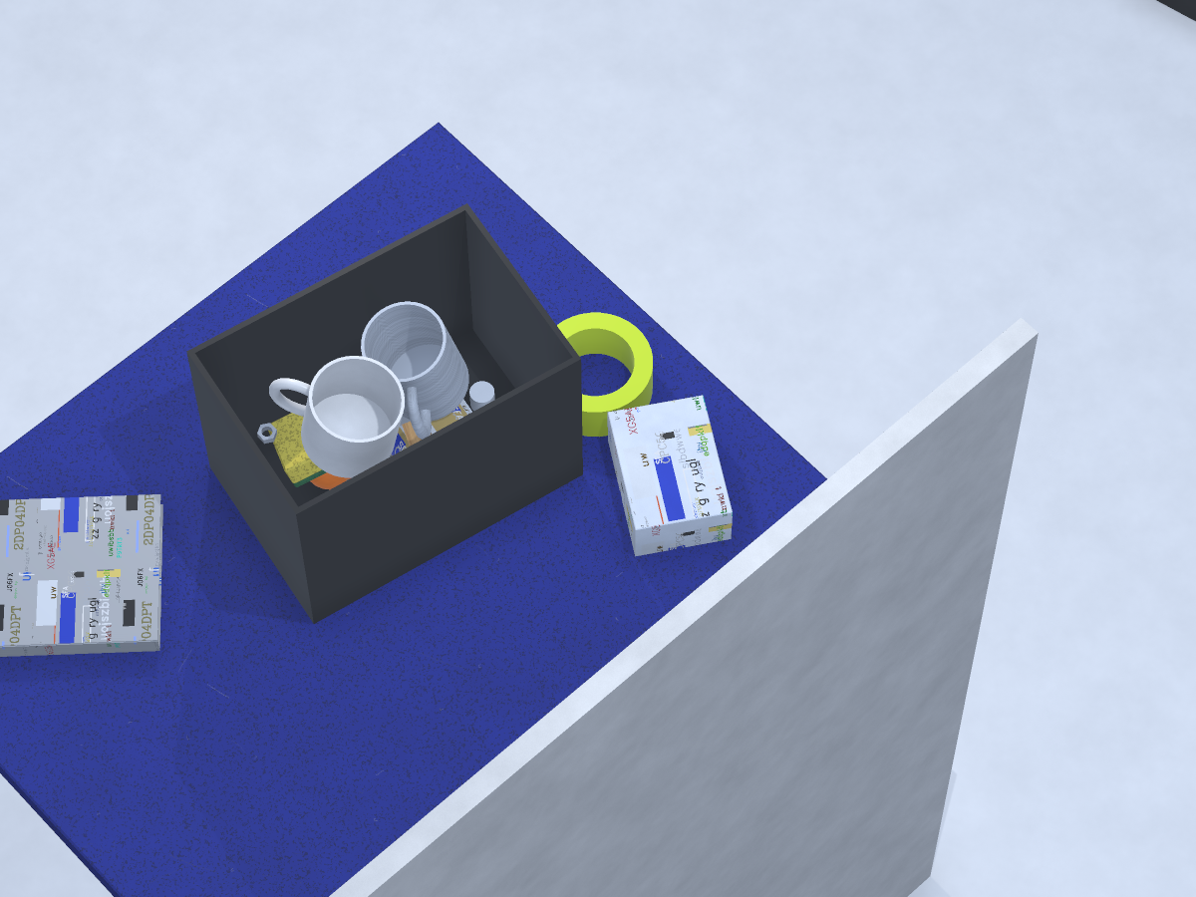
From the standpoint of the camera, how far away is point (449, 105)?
450.7 centimetres

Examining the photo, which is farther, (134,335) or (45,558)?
(134,335)

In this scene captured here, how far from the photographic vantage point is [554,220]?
4423 mm

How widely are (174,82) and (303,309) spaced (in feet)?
4.063

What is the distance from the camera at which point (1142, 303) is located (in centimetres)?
436.3

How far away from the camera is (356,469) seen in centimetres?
330.5

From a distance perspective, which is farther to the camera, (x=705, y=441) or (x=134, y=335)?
(x=134, y=335)

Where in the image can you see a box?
(669, 475)

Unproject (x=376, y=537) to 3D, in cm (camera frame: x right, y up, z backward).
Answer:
(-20.5, -8.3, -335.3)

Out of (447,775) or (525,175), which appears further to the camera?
(525,175)

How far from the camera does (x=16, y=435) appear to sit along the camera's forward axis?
428.1cm

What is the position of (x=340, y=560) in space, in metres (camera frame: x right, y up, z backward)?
(-0.238, -0.104, -3.348)

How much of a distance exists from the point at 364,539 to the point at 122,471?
298 millimetres

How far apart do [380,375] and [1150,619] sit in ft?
4.008

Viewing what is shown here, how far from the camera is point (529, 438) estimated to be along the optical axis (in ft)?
11.061

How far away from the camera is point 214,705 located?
3.380 metres

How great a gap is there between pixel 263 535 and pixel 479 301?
310mm

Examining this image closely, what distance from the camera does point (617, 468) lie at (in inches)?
136.73

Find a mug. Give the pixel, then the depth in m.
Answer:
[347,414], 3.342 m
